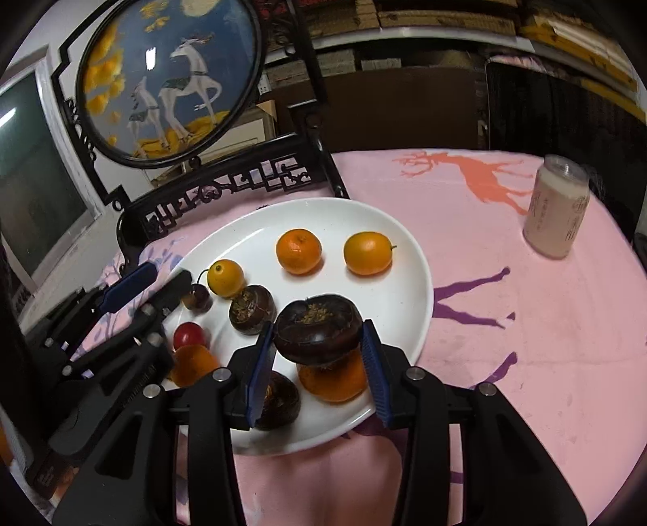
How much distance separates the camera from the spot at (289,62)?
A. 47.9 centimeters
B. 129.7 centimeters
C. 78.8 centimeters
C
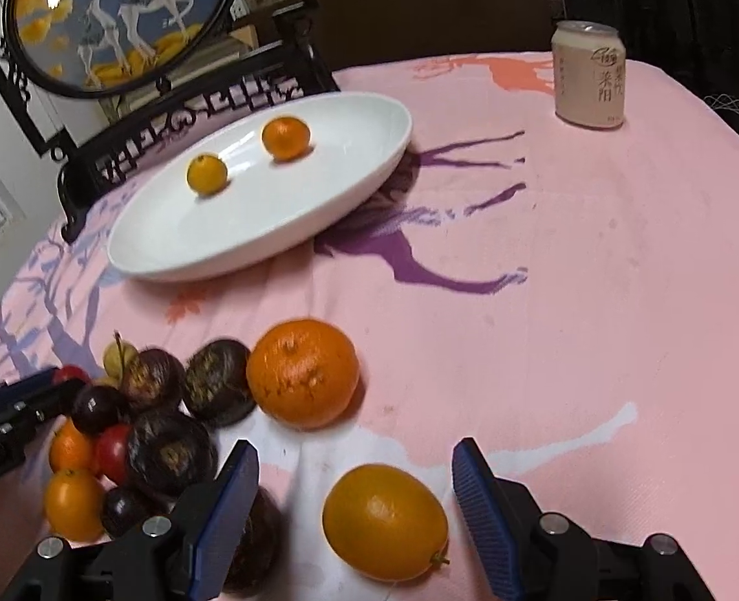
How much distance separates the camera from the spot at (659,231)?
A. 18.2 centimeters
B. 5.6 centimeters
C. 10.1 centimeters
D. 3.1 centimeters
A
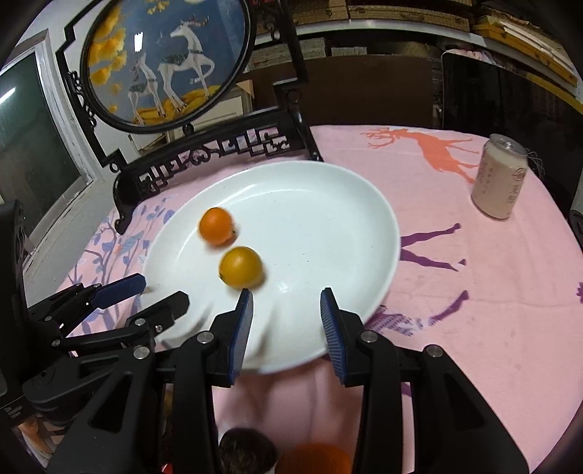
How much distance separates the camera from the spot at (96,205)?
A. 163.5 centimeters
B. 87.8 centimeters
B
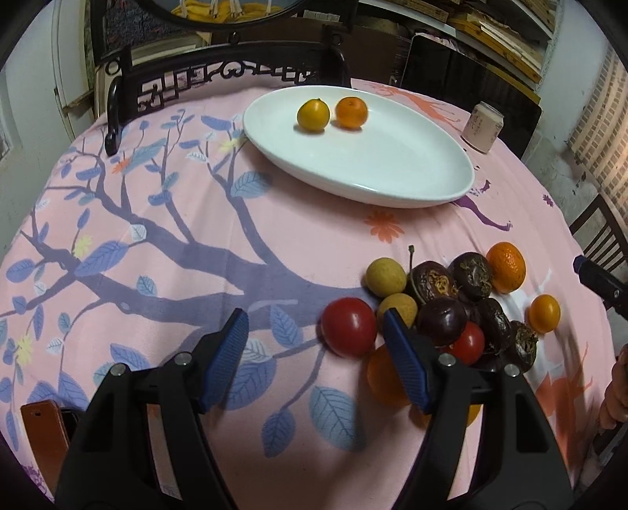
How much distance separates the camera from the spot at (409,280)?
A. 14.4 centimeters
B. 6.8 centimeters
A
